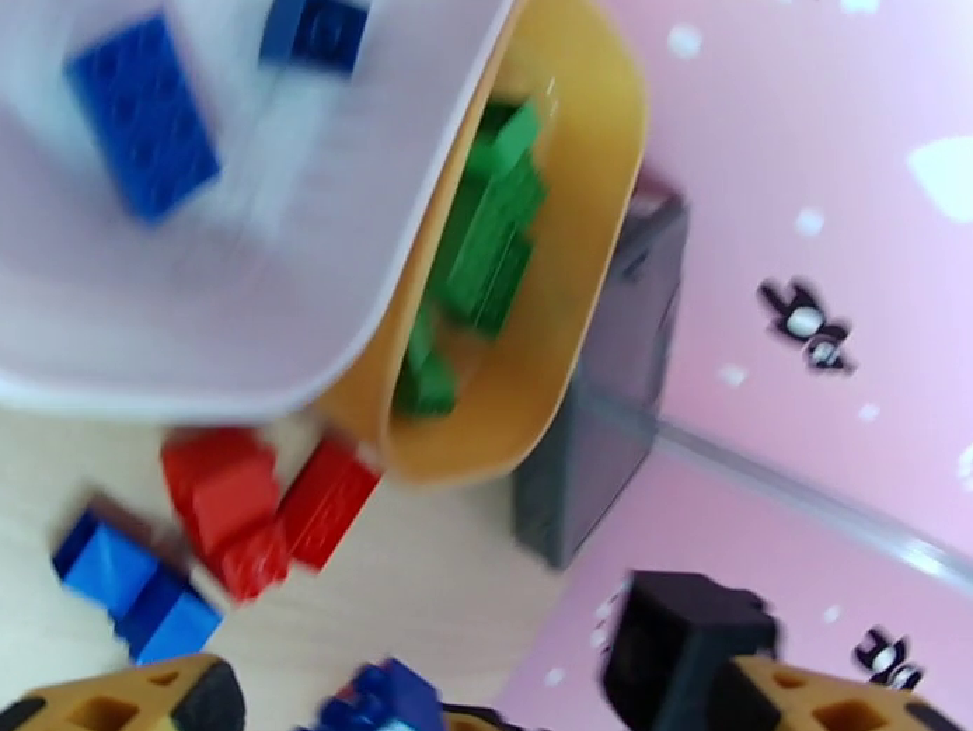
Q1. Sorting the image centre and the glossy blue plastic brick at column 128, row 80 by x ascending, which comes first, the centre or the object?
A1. The object.

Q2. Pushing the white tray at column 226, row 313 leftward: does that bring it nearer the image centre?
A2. No.

